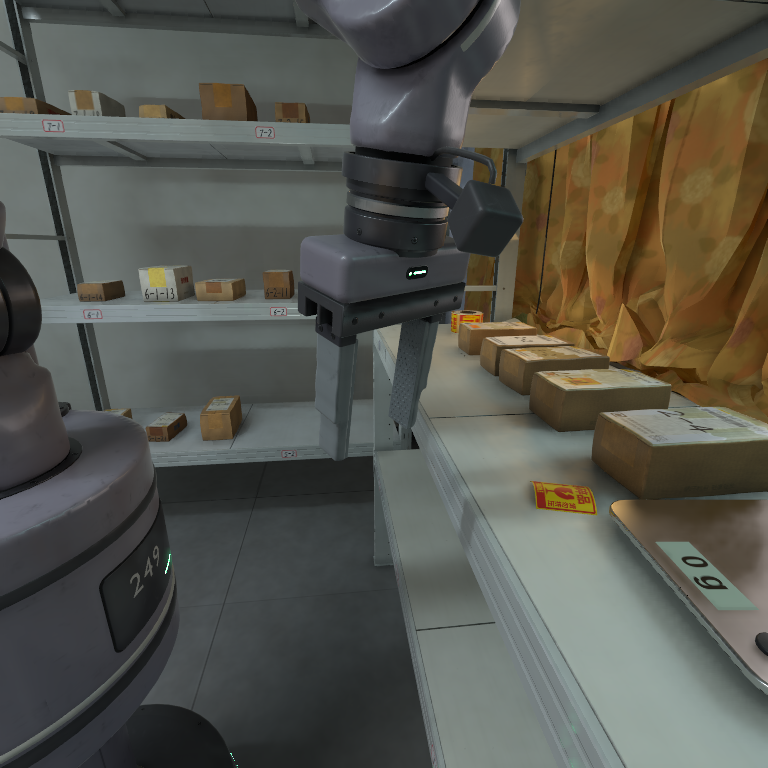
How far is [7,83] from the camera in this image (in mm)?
1768

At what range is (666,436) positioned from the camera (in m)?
0.380

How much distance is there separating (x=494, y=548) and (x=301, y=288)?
0.236 metres

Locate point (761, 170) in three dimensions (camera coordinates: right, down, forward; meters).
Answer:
(0.526, -0.297, 0.589)

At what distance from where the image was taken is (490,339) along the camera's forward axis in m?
0.780

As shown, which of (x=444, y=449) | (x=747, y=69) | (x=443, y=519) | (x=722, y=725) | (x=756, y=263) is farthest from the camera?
(x=443, y=519)

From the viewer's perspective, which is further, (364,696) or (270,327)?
(270,327)

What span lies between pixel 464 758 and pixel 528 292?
1.151 metres

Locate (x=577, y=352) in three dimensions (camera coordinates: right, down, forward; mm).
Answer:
(312, -51, 682)

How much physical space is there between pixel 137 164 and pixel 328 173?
0.813 m

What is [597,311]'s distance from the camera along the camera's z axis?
3.093 feet

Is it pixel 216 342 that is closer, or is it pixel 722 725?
pixel 722 725

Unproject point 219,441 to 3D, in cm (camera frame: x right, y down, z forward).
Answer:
(-59.3, 20.7, 152.6)

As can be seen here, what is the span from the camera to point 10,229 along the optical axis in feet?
6.332

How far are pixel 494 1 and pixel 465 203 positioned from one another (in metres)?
0.092

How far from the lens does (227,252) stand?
206.5cm

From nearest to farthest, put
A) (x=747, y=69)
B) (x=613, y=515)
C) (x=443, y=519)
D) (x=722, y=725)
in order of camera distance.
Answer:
(x=722, y=725) → (x=613, y=515) → (x=747, y=69) → (x=443, y=519)

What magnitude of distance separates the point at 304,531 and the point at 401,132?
166.9 cm

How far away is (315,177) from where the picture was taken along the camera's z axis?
2.009 meters

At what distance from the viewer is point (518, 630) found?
10.92 inches

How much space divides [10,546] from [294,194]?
198.9 centimetres

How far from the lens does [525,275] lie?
4.351ft

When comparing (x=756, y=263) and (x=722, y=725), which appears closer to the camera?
(x=722, y=725)
